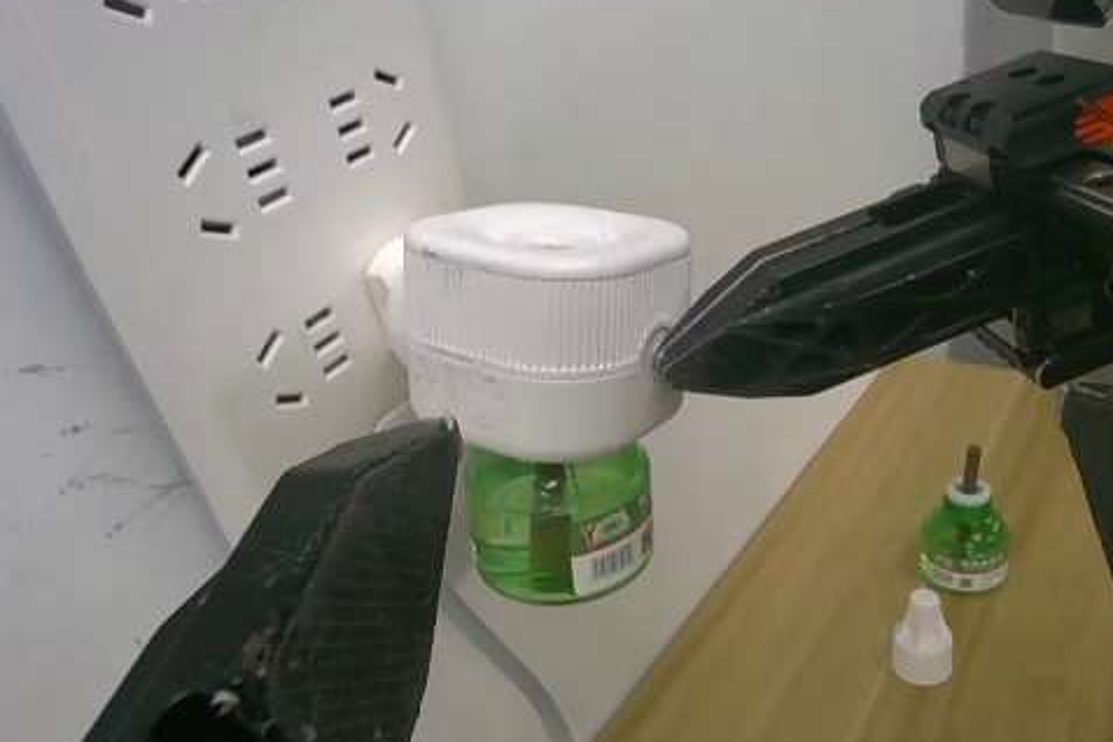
Would a 0.04 m slot accommodate the little white cap widthwise? Return a boolean.
true
length the little white cap please
0.04 m
Which of these two is further from the camera: the little white cap, the green liquid bottle?
the little white cap
